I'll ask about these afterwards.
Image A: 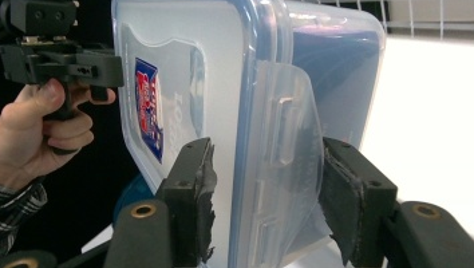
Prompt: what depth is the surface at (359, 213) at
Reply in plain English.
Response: It's 7.2 cm away.

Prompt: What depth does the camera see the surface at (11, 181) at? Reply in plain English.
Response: The depth is 30.4 cm.

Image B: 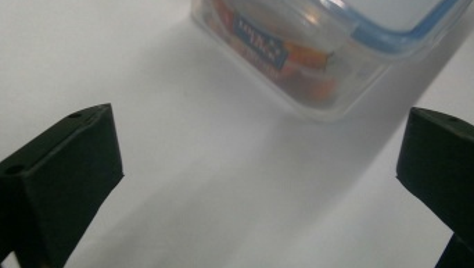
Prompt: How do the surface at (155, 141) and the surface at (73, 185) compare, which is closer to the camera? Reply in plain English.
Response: The surface at (73, 185) is the nearer one.

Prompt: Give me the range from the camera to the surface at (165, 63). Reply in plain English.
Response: Estimated at 16.4 cm.

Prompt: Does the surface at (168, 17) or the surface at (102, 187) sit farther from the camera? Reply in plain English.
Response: The surface at (168, 17) is the farther one.

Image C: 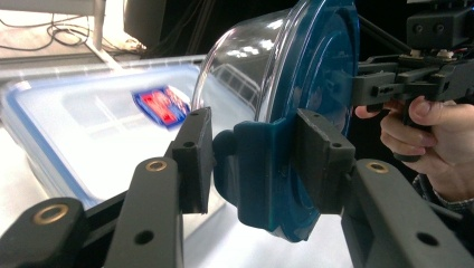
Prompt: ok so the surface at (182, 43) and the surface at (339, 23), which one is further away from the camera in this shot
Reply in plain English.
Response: I'd go with the surface at (182, 43).

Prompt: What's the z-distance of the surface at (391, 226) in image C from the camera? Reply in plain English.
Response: I'd estimate 5.4 cm.

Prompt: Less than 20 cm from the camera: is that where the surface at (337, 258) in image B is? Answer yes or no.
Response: Yes.

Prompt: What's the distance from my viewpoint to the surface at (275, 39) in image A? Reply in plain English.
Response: The surface at (275, 39) in image A sits about 7.8 cm away.

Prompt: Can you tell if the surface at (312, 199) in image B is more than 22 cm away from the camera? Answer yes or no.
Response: No.

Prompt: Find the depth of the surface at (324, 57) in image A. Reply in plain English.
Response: 10.0 cm from the camera.

